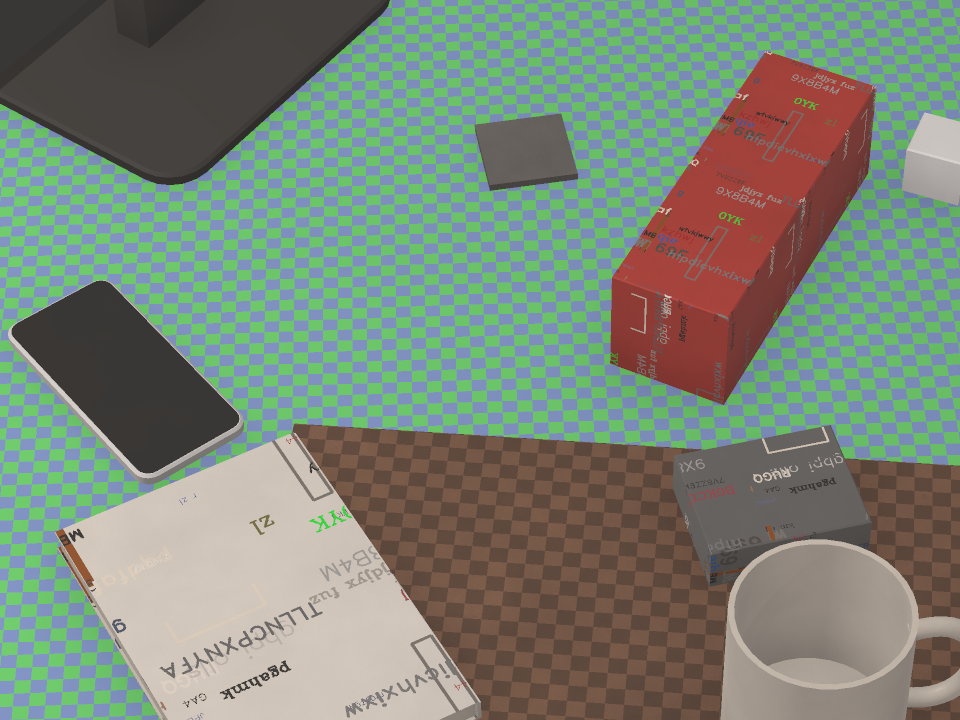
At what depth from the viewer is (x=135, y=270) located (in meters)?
1.834

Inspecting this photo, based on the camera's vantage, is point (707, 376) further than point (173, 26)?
No

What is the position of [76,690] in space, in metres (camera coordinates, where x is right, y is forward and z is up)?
(-0.204, 1.634, -0.167)

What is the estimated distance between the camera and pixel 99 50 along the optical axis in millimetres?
1946

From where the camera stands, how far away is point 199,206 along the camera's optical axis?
1868 millimetres

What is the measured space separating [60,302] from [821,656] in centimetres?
47.8

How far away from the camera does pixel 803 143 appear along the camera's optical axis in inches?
70.67

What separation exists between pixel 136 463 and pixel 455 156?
295 millimetres

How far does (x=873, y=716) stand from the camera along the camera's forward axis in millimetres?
1534

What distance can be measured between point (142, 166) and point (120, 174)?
17 millimetres

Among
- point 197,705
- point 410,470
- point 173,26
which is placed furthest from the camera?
point 173,26

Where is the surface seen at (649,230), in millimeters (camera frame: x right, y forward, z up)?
(92, 1751, 70)

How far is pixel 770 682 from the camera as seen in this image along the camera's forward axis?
4.982ft

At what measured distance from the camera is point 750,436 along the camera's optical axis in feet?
5.715

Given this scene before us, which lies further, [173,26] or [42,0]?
[173,26]

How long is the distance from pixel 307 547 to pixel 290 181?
11.36 inches

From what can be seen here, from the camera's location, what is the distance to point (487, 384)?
1771 millimetres
